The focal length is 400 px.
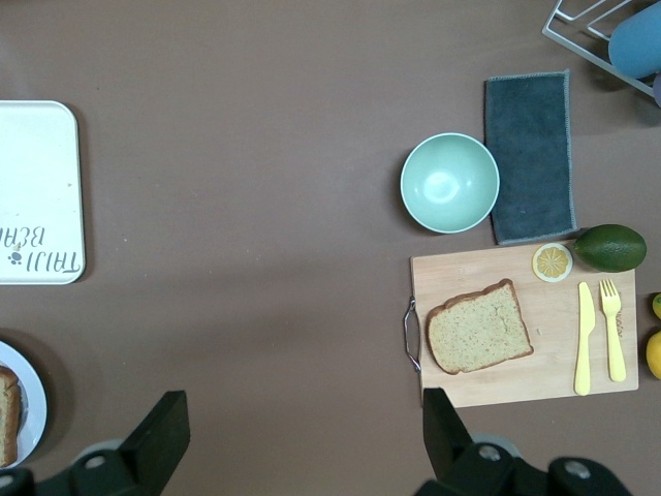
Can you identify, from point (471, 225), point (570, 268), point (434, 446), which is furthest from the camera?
point (570, 268)

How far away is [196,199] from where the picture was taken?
58.8 cm

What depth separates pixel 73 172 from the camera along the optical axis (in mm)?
581

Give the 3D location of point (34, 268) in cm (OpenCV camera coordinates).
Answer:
(-44.8, 2.8, 59.4)

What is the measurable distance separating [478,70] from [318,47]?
0.234 meters

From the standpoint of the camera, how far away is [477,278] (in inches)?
23.24

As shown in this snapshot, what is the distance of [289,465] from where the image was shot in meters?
0.620

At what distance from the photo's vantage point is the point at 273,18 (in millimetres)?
567

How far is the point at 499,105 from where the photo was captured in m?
0.574

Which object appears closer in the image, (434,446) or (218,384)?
(434,446)

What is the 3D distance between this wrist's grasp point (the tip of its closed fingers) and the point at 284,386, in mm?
475

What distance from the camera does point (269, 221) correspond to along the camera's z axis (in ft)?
1.939

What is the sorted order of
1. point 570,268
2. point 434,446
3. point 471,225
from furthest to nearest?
point 570,268
point 471,225
point 434,446

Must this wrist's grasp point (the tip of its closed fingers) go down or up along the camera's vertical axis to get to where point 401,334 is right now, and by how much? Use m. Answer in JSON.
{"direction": "down", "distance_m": 0.068}

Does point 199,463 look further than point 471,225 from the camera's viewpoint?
Yes

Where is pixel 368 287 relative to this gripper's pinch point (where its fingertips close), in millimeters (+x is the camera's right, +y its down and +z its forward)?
(64, -3, 435)

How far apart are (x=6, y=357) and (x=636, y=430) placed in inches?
37.64

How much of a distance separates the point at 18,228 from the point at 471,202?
2.187 feet

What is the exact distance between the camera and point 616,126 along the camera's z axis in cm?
58.2

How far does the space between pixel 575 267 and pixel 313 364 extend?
417 mm

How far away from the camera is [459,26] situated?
1.866ft

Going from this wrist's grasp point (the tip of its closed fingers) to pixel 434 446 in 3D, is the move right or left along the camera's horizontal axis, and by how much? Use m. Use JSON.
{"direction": "right", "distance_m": 0.044}

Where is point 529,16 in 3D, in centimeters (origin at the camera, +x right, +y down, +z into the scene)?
(28.2, -33.6, 56.8)

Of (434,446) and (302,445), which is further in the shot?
(302,445)

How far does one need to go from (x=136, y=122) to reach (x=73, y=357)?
369mm

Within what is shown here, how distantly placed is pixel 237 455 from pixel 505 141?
625mm

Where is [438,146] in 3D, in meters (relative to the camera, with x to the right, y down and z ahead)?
(0.147, -0.144, 0.554)
